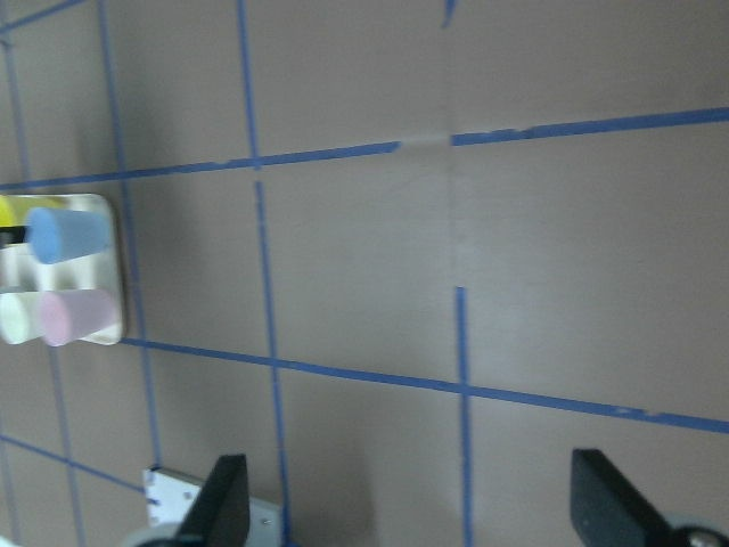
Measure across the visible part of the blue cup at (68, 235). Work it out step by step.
Real size ≈ 6.6 cm
Edge pixels: (68, 210), (68, 259)
Size in the image = 259 − 210 = 49 px
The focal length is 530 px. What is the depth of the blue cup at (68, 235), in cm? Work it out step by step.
Depth = focal length × real size / size in the image = 530 × 6.6 / 49 = 71.4 cm
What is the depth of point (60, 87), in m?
0.765
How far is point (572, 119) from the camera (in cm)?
43.6
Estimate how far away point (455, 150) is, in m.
0.489
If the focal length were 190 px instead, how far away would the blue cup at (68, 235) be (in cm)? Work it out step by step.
Depth = focal length × real size / size in the image = 190 × 6.6 / 49 = 25.6 cm
